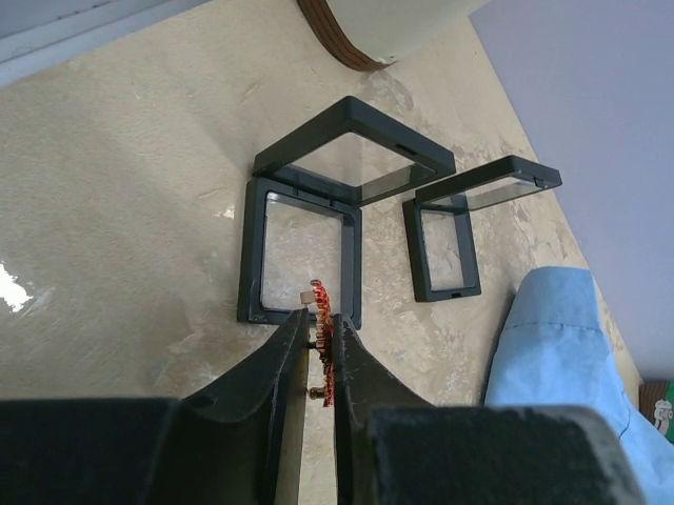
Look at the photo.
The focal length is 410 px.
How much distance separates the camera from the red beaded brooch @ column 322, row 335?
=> About 5.5 in.
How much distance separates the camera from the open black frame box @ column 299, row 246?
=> About 8.3 in.
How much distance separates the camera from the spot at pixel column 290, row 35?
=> About 9.1 in.
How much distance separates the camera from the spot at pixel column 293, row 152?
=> About 6.7 in.
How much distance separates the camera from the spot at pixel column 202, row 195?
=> About 7.1 in.
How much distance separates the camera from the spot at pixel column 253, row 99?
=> About 8.1 in.
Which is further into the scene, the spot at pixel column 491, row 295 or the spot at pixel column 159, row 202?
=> The spot at pixel column 491, row 295.
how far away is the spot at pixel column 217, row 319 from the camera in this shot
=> About 6.9 in.
